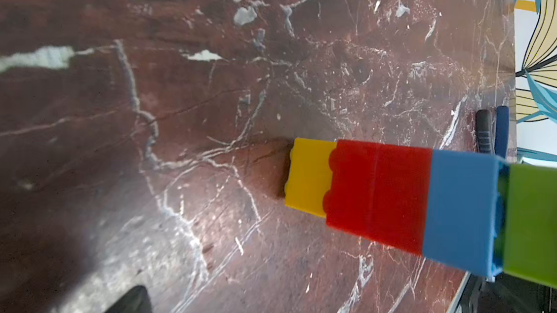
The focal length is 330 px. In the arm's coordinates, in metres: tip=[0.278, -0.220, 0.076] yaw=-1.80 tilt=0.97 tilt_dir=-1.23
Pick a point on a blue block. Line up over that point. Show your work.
Blue block: at (465, 202)
Where the gripper would land: (197, 243)
Gap right in the image ~ 0.030 m
Gap up in the image ~ 0.025 m
Image right, in the arm's axes = (cos(yaw), sin(yaw)) = (cos(-1.80), sin(-1.80)) = (-0.227, -0.974)
Image up, in the arm's axes = (-sin(yaw), cos(yaw)) = (0.974, -0.227)
Move = gap right * image right + gap up * image up = 0.030 * (-0.227, -0.974) + 0.025 * (0.974, -0.227) = (0.018, -0.035) m
Target = tip + move = (0.278, -0.220) + (0.018, -0.035) = (0.296, -0.255) m
Length of the move = sqrt(0.018**2 + (-0.035)**2) = 0.039 m
Lined up before the move (within 0.02 m)? 0.039 >= 0.02, so no
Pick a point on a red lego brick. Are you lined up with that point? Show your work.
Red lego brick: at (376, 198)
Where the gripper would land: (197, 243)
Gap right in the image ~ 0.031 m
Gap up in the image ~ 0.021 m
Image right, in the arm's axes = (cos(yaw), sin(yaw)) = (cos(-1.80), sin(-1.80)) = (-0.227, -0.974)
Image up, in the arm's axes = (-sin(yaw), cos(yaw)) = (0.974, -0.227)
Move = gap right * image right + gap up * image up = 0.031 * (-0.227, -0.974) + 0.021 * (0.974, -0.227) = (0.013, -0.035) m
Target = tip + move = (0.278, -0.220) + (0.013, -0.035) = (0.291, -0.255) m
Length of the move = sqrt(0.013**2 + (-0.035)**2) = 0.037 m
Lined up (within 0.02 m)? 0.037 >= 0.02, so no
